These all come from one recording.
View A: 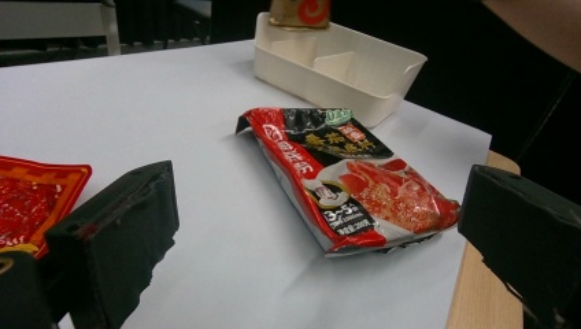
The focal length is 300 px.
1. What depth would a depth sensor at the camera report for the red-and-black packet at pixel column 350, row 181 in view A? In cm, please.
About 24.2 centimetres.
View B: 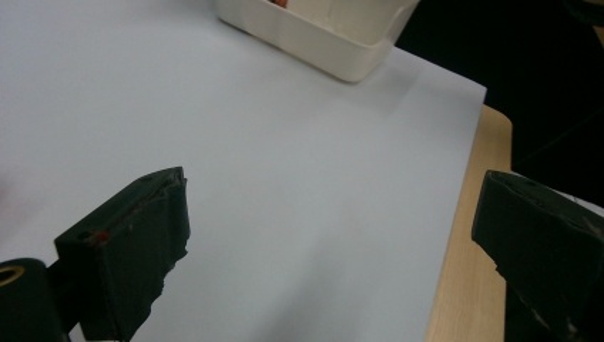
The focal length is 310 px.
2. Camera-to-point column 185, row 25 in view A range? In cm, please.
About 243.2 centimetres.
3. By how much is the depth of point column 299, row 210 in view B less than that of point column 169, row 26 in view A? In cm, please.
211.4 centimetres.
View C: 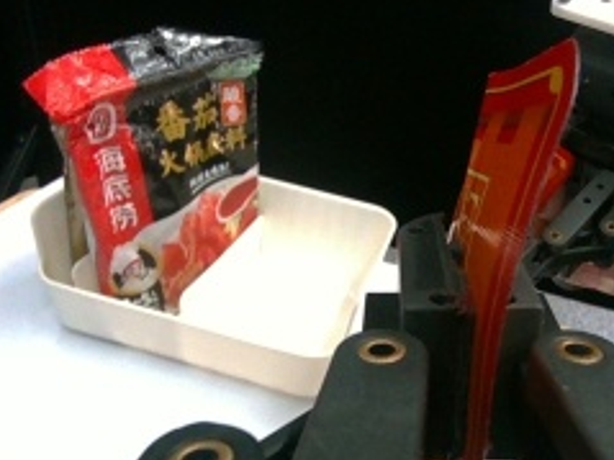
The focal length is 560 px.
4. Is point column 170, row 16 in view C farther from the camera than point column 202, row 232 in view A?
Yep.
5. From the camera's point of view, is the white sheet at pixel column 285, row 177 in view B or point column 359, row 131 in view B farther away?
Point column 359, row 131 in view B.
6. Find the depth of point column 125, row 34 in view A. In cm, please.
About 212.5 centimetres.
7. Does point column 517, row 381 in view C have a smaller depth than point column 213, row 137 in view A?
Yep.
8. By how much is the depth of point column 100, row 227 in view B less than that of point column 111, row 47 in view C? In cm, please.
30.0 centimetres.
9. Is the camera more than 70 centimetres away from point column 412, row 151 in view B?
Nope.
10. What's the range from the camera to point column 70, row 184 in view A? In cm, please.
About 19.1 centimetres.
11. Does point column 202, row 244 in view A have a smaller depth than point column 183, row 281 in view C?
Yep.
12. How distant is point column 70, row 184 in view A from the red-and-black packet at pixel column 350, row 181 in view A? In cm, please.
About 19.8 centimetres.
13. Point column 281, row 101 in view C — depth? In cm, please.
About 118.0 centimetres.
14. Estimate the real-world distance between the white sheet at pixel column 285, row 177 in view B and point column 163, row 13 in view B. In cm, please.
About 29.1 centimetres.
